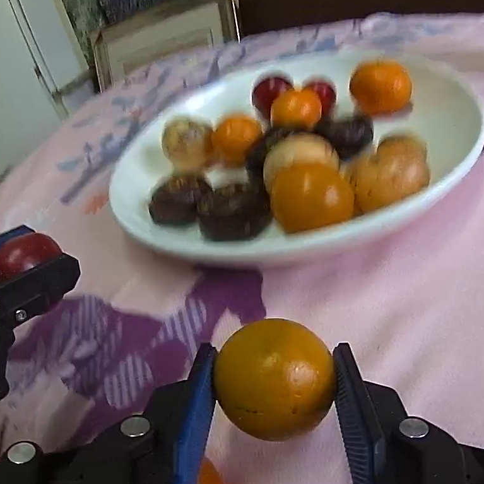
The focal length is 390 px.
The physical width of the orange at (275, 385) comes out to 0.034 m.
Ranking the orange at (275, 385) and the white oval dish at (447, 115) by depth, the farther comes out as the white oval dish.
